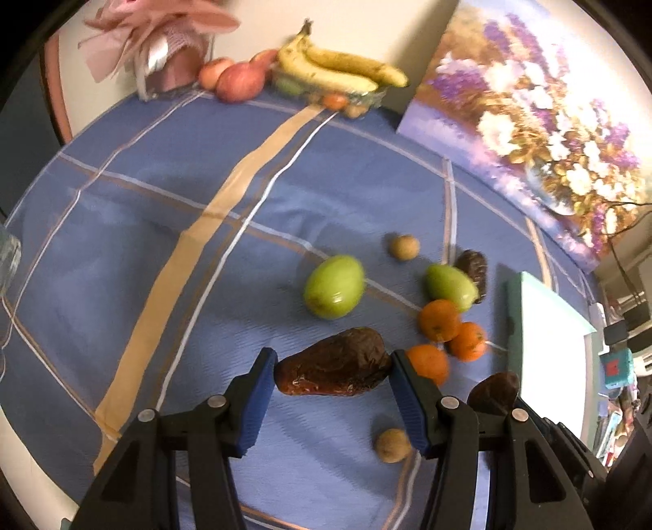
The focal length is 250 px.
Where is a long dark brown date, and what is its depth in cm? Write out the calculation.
Pixel: (332, 369)
Opposite edges: (320, 340), (343, 396)
Size in the image = sqrt((343 - 320)^2 + (396 - 340)^2) = 61 px
Physical size: about 2.8 cm
Depth = focal length * physical size / size in the image = 250 * 2.8 / 61 = 11.5 cm
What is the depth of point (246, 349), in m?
0.164
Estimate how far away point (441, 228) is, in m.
0.261
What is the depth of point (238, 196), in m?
0.213
